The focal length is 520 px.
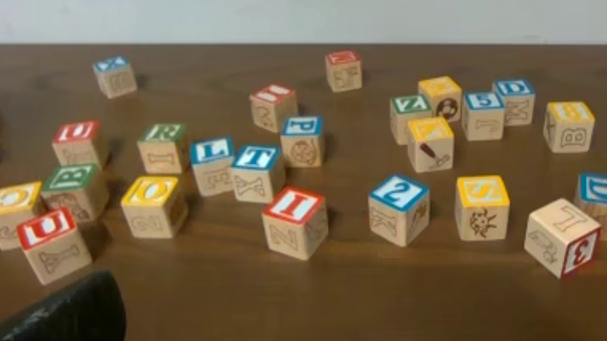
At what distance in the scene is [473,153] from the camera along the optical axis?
1.322ft

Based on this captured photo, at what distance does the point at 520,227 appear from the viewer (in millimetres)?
330

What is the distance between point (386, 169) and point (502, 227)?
10.9 centimetres

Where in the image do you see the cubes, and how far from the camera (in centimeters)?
(399, 212), 31.7 centimeters

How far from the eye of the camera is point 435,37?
58.6 centimetres

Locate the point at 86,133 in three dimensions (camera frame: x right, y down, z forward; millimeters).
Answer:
(-169, -31, 437)

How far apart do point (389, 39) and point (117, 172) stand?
13.17 inches

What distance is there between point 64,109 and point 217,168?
0.243 metres

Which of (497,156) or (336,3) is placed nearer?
(497,156)

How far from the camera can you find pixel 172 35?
0.662 m

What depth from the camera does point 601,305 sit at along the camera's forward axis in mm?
274

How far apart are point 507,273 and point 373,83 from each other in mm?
272

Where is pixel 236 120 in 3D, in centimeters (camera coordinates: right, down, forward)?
(-6.0, -4.7, 49.1)

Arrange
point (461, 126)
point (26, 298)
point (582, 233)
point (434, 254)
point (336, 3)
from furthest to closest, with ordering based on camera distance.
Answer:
1. point (336, 3)
2. point (461, 126)
3. point (26, 298)
4. point (434, 254)
5. point (582, 233)

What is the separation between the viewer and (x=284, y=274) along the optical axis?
1.078 feet

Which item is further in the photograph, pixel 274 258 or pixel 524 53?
pixel 524 53

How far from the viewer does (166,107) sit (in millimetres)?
527

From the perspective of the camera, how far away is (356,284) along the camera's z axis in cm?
31.4
